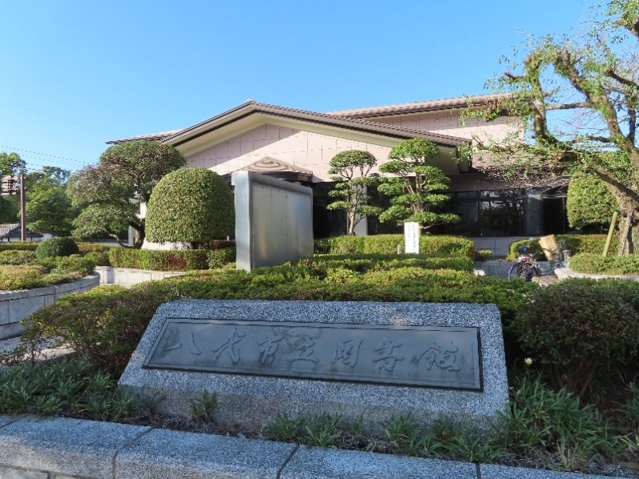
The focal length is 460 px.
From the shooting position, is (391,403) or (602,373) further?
(602,373)

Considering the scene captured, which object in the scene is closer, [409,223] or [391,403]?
[391,403]

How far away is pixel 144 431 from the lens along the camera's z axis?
291 cm

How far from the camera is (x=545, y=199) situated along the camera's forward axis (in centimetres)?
1794

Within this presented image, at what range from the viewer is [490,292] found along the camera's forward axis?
4191 millimetres

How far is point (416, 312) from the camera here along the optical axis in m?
3.68

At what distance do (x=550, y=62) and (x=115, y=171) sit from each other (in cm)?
1334

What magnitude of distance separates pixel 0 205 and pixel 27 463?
3343cm

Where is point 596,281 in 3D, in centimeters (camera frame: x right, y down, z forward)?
(310, 47, 515)

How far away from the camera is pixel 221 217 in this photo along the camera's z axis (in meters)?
13.5

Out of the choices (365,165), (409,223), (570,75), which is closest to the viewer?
(570,75)

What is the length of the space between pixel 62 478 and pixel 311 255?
6941 mm

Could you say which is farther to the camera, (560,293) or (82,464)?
(560,293)

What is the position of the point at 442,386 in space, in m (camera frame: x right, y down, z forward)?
(0.83, 0.99, 3.08)

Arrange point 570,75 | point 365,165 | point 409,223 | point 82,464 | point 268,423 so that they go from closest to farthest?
point 82,464, point 268,423, point 570,75, point 409,223, point 365,165

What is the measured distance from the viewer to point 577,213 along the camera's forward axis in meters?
14.9

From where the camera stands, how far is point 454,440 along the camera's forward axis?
269cm

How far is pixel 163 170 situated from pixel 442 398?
14.9m

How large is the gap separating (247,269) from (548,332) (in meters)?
4.41

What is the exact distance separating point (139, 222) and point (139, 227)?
0.24 meters

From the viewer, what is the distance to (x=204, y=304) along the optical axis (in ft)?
13.9

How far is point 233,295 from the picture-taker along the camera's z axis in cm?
469

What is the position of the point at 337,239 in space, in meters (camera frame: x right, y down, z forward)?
(0.61, 0.01, 15.87)
